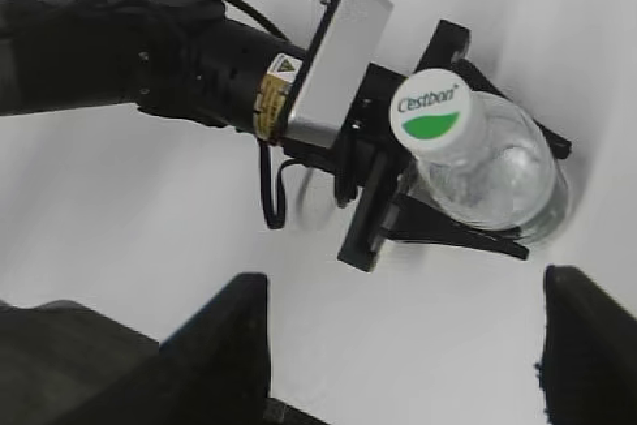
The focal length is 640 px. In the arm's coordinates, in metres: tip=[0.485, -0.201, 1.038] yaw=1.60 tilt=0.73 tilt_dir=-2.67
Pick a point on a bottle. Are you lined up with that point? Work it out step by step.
Bottle: pixel (494, 176)
Going straight down, the gripper lands at: (562, 327)
Offset right in the picture ~ -0.010 m
Offset up in the picture ~ 0.060 m
Picture right, in the arm's axes = (cos(yaw), sin(yaw)) = (cos(1.60), sin(1.60)) = (-0.029, 1.000)
Picture up, in the arm's axes = (-sin(yaw), cos(yaw)) = (-1.000, -0.029)
Move = offset right * picture right + offset up * picture up = -0.010 * (-0.029, 1.000) + 0.060 * (-1.000, -0.029) = (-0.060, -0.012) m
Goal = tip + move = (0.485, -0.201) + (-0.060, -0.012) = (0.425, -0.213) m
Length of the move = sqrt((-0.060)**2 + (-0.012)**2) = 0.061 m
Lined up (within 0.02 m)? 0.061 >= 0.02, so no
